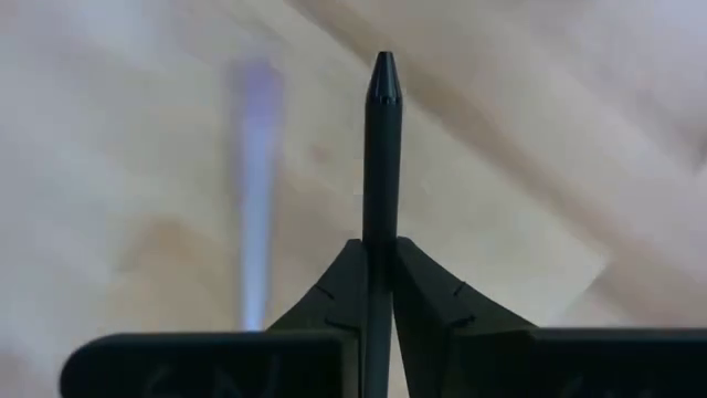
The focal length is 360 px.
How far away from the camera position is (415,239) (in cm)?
12.6

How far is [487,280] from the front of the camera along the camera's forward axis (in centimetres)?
12.8

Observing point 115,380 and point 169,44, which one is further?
point 169,44

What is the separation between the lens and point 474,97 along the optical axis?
117 millimetres

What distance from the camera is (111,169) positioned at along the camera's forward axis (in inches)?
4.91

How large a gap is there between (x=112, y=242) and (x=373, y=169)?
10.1cm

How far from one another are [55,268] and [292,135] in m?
0.101

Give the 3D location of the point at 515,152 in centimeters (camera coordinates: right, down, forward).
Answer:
(5.5, -1.6, 12.0)

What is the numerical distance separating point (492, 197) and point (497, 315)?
68mm

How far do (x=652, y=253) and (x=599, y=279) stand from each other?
2.0 cm

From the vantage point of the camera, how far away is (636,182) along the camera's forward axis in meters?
0.121

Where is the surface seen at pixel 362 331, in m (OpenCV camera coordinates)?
(0.002, 0.023, 0.062)

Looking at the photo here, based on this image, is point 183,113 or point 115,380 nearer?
point 115,380

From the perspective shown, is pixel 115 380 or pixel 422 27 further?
pixel 422 27

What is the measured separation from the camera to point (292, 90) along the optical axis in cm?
11.9

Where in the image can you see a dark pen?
(380,144)

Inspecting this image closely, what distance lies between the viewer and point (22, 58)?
0.392ft

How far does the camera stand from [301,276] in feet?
0.424
